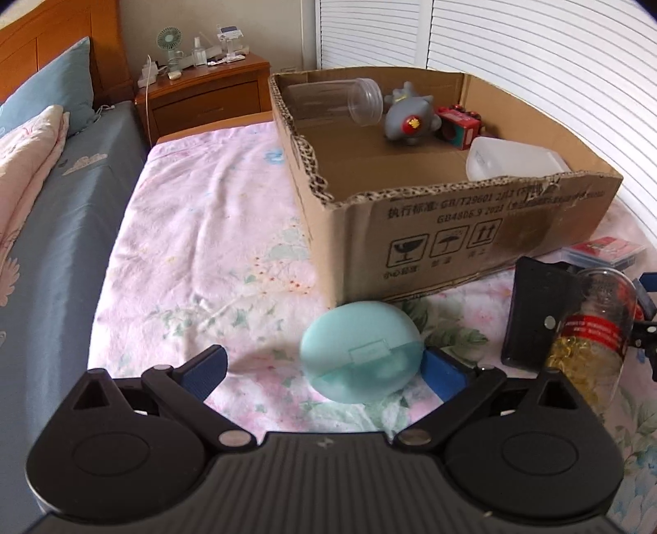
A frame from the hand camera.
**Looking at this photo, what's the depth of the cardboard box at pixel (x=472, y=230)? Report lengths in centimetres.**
14.0 centimetres

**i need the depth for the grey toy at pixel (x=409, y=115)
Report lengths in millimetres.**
232 millimetres

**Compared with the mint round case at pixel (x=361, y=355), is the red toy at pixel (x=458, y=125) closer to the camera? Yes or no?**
no

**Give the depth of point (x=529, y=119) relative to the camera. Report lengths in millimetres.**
231 millimetres

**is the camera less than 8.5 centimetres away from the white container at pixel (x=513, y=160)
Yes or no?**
no

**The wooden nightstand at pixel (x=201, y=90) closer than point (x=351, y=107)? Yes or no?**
no

